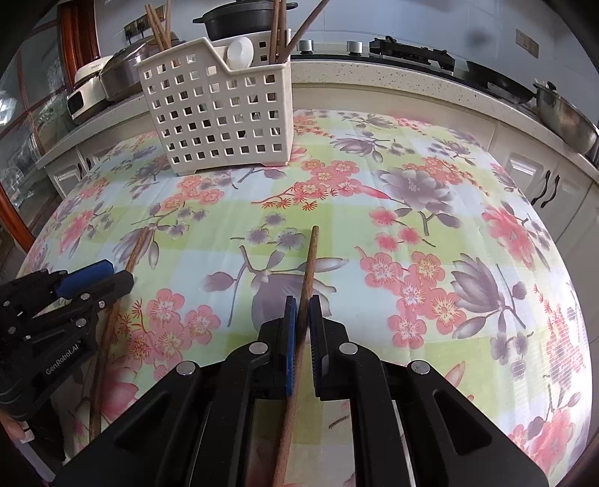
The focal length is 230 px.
Is the wooden chopstick at (138, 245) less than 11 inches from the camera? Answer yes or no. Answer: Yes
Along the viewing direction, how far away is the table at (430, 224) (inches)? Answer: Approx. 6.8 inches
Depth of the utensil basket at (221, 116) from the viewer (inches)? Answer: Approx. 7.2 inches
Depth of the spot at pixel (255, 102) from the viewer (inches)? Answer: Approx. 6.9 inches
